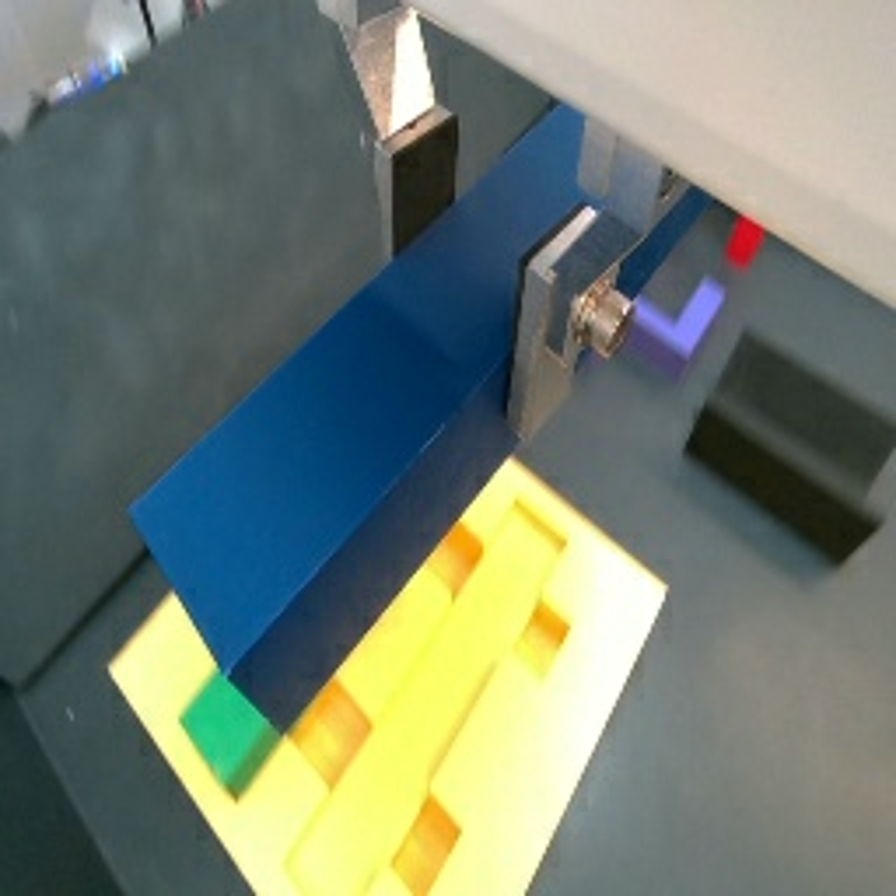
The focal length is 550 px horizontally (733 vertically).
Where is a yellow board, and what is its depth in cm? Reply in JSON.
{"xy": [603, 589], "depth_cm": 32.5}
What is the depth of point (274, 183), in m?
0.440
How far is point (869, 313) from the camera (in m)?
0.480
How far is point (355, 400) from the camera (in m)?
0.133
